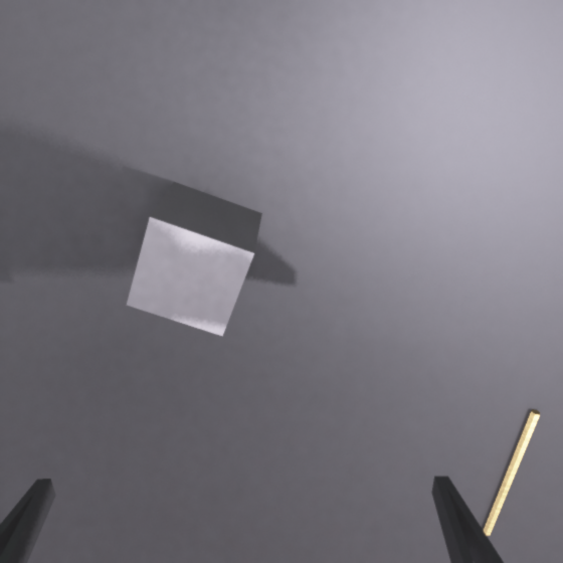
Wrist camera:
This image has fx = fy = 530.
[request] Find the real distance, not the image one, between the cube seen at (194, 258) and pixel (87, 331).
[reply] around 6.8cm
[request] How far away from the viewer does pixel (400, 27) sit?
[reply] around 13.5cm
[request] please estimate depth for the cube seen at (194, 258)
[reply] around 13.9cm
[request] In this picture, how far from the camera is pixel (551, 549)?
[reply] around 23.1cm
